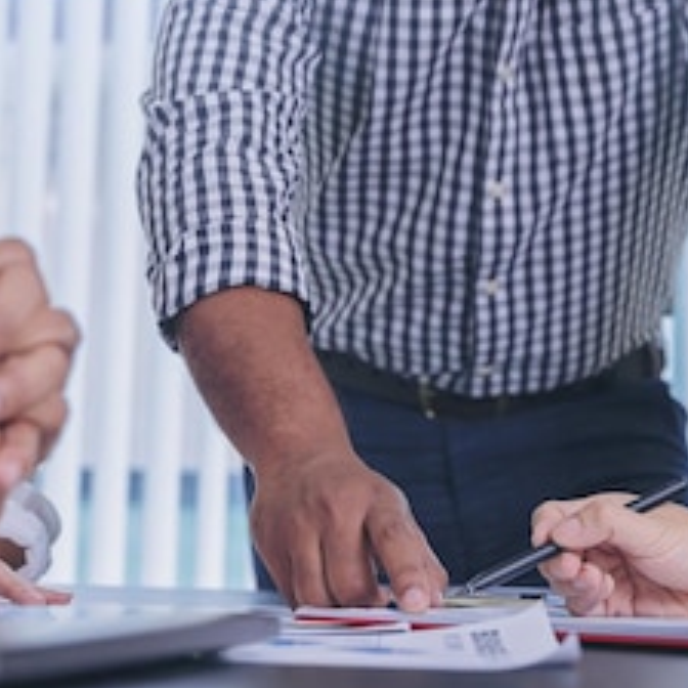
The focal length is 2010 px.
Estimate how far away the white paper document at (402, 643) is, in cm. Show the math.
Edge pixels: (226, 658), (571, 636)
True size ≈ 13.5 cm
Size in the image = sqrt((571 - 226)^2 + (658 - 636)^2) = 346 px
Distance = focal length * true size / size in the image = 2010 * 13.5 / 346 = 78.4 cm
